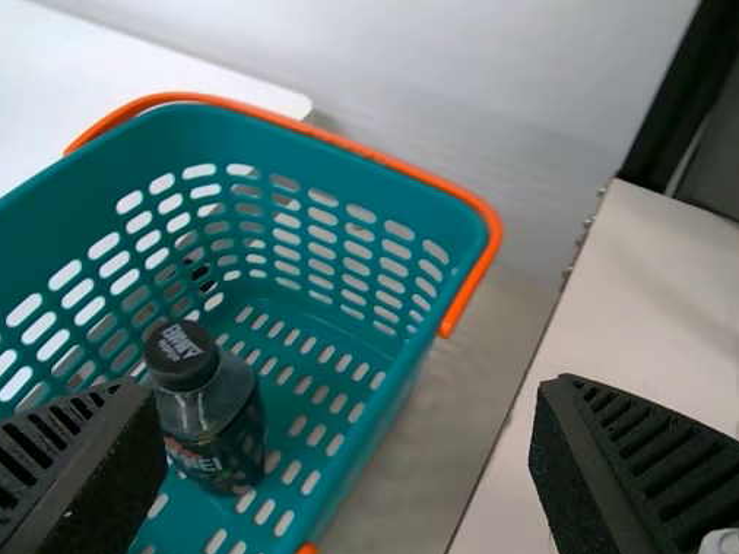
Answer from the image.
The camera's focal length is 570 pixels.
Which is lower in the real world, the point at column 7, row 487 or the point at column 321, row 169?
point at column 321, row 169
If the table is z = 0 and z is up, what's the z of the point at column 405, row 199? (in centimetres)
2.4
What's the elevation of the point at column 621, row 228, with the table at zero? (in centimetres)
0.0
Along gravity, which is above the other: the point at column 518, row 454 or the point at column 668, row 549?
point at column 668, row 549
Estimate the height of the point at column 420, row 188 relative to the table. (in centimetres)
3.9
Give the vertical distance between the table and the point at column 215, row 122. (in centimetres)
3.8
